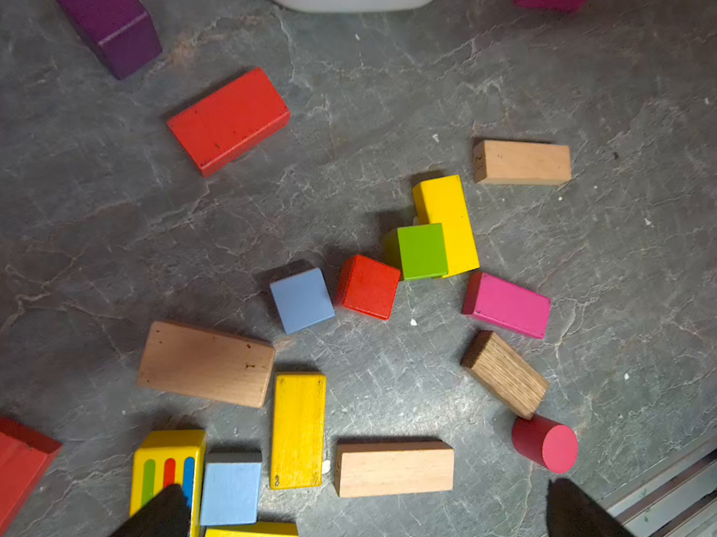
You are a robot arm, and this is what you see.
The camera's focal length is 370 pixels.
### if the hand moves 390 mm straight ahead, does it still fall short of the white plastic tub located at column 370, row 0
No.

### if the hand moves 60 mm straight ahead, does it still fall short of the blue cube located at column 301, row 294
Yes.

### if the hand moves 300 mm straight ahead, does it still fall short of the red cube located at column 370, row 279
No.

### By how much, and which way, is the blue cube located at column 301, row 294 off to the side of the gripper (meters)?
That's 0.038 m to the left.

